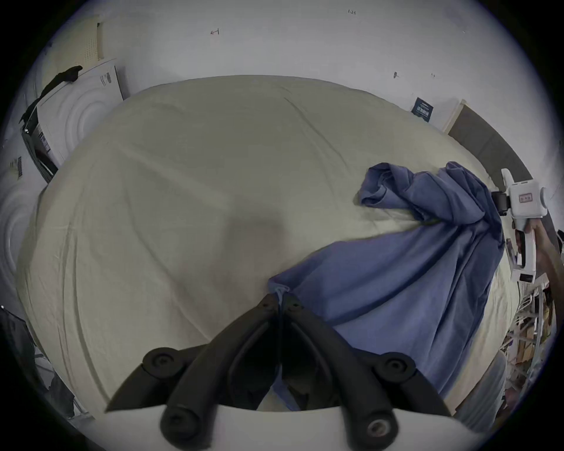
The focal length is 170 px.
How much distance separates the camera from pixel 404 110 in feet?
1.850

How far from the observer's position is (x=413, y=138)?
327 millimetres

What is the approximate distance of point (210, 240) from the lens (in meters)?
0.127

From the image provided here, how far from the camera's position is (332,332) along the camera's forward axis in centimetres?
6.6

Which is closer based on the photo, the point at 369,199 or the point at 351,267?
the point at 351,267

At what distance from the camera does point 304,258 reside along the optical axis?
0.420 feet

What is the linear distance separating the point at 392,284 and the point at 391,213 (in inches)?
3.31

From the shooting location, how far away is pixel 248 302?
108 mm

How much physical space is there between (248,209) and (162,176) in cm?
11.9

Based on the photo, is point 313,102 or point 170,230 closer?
point 170,230

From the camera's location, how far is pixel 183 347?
0.084 metres

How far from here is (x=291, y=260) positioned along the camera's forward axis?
0.413 ft

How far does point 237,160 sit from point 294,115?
168 millimetres

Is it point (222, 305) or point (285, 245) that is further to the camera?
point (285, 245)

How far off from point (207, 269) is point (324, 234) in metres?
0.099

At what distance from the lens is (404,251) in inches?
5.63

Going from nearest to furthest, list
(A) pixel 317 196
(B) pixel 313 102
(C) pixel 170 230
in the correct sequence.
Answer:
(C) pixel 170 230 < (A) pixel 317 196 < (B) pixel 313 102

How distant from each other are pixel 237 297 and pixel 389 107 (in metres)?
0.836

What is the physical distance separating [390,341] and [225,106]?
0.436 m

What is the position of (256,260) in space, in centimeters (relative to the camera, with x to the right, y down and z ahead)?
(-1.9, 2.6, 12.3)

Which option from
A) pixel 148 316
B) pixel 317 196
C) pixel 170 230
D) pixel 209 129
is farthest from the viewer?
pixel 209 129

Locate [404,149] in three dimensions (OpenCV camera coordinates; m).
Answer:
(0.253, -0.160, 0.263)

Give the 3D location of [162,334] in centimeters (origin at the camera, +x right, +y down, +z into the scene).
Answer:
(-8.9, 8.1, 8.5)
